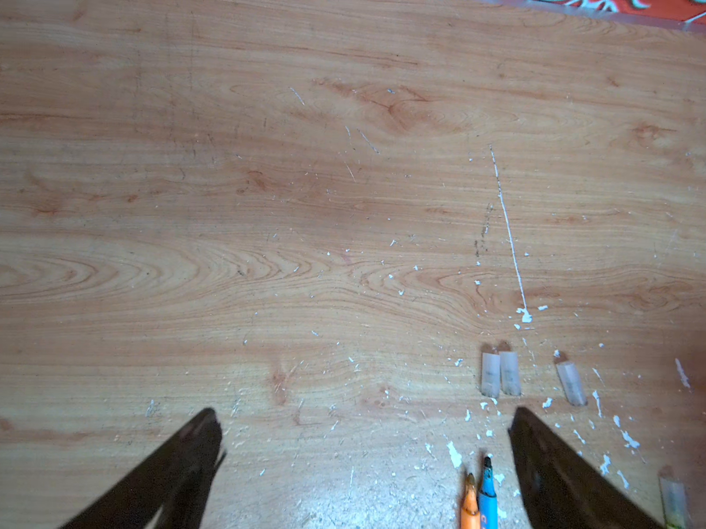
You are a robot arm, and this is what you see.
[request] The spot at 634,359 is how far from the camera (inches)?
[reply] 11.7 in
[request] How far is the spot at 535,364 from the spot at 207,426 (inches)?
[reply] 11.7 in
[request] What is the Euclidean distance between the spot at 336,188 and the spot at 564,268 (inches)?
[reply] 9.9 in
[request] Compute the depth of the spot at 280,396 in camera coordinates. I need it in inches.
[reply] 10.4 in
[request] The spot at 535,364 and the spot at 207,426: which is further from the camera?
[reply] the spot at 535,364
